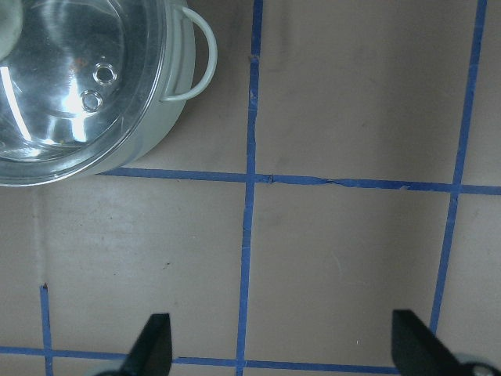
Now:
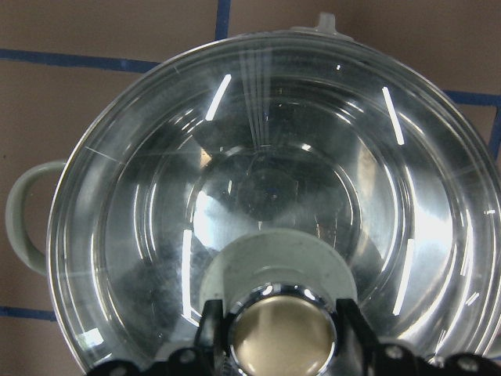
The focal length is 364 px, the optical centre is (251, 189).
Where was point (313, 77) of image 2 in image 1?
out of view
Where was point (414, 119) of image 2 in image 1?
out of view
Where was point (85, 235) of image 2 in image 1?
out of view
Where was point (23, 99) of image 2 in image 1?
out of view
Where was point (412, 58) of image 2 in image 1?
out of view
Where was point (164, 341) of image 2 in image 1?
out of view
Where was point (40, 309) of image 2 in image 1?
out of view
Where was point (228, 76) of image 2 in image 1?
out of view
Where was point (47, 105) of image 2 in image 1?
out of view
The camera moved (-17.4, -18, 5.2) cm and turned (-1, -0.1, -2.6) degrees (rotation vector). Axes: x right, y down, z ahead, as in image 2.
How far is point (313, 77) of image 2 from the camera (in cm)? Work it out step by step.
Same point in image 1: out of view, so can't triangulate
Estimated depth ≈ 19.3 cm
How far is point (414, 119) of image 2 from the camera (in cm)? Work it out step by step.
Same point in image 1: out of view, so can't triangulate
Estimated depth ≈ 18.9 cm
